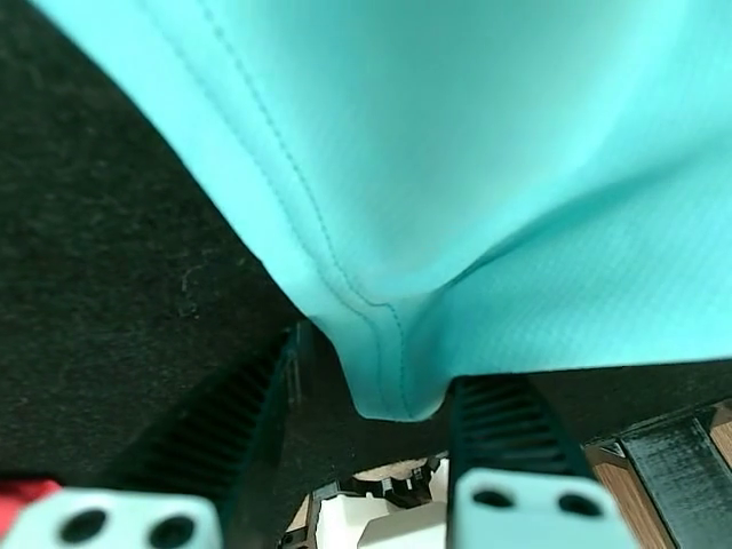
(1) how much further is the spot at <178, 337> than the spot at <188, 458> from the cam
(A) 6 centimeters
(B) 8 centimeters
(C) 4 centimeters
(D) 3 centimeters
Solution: C
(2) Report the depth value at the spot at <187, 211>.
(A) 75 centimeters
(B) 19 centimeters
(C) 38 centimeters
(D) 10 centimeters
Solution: D
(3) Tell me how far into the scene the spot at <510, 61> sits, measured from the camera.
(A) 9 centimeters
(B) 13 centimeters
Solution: A
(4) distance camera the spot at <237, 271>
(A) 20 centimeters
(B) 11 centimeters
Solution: B
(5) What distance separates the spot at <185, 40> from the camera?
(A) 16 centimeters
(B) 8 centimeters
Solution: B
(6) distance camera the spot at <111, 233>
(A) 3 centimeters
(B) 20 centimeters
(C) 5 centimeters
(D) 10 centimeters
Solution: D
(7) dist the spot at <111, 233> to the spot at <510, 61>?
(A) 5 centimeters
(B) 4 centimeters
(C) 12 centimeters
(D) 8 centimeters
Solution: D
